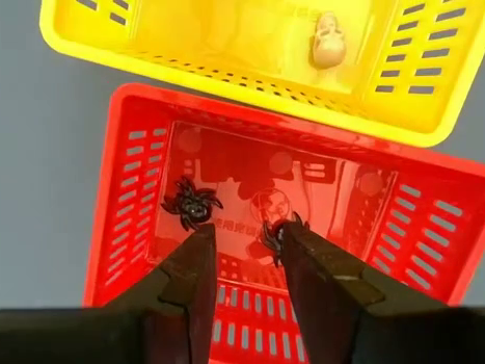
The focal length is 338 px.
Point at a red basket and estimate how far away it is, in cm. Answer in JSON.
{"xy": [134, 156], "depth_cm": 14.8}
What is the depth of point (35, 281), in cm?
21.6
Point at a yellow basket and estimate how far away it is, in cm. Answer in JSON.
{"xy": [404, 73], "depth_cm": 14.6}
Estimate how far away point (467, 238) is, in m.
0.134
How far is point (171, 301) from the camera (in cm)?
6.1
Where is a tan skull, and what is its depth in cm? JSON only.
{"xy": [328, 41], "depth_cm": 15.4}
